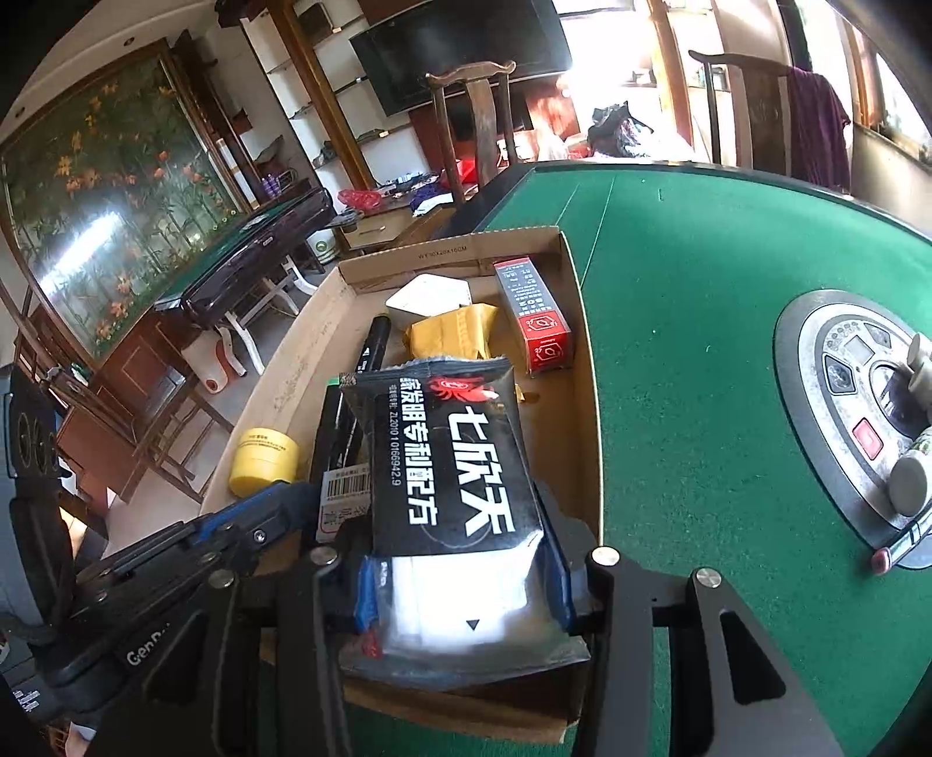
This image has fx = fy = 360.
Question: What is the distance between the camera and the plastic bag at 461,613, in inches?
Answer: about 3.1 inches

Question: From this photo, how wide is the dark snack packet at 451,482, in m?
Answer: about 0.048 meters

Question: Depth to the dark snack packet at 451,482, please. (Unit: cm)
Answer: about 10.0 centimeters

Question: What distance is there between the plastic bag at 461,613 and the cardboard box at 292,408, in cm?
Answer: about 21.4 centimeters

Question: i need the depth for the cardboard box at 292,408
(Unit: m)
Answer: about 0.245 meters

